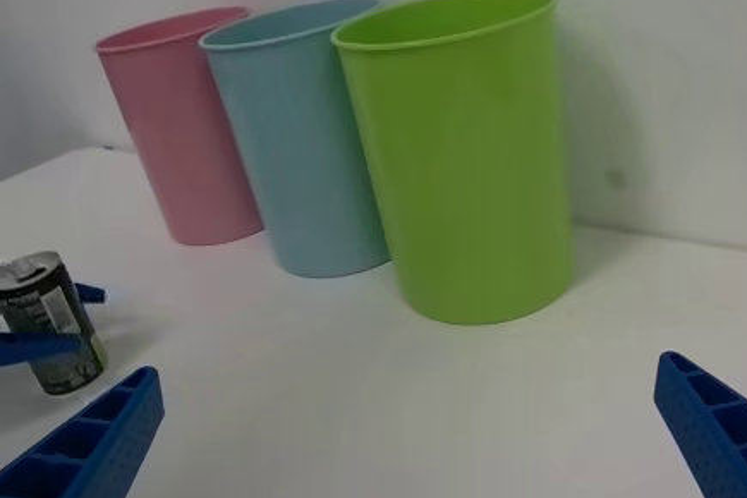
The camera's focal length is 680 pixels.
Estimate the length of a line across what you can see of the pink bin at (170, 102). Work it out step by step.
Physical size ≈ 26.0 cm
Opposite edges: (171, 17), (186, 242)
Size in pixels = sqrt((186 - 171)^2 + (242 - 17)^2) = 225 px
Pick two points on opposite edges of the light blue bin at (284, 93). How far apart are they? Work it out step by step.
Physical size ≈ 25.9 cm
Opposite edges: (287, 10), (299, 274)
Size in pixels = sqrt((299 - 287)^2 + (274 - 10)^2) = 264 px
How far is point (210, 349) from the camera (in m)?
0.552
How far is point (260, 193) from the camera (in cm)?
61.1
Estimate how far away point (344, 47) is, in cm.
45.9
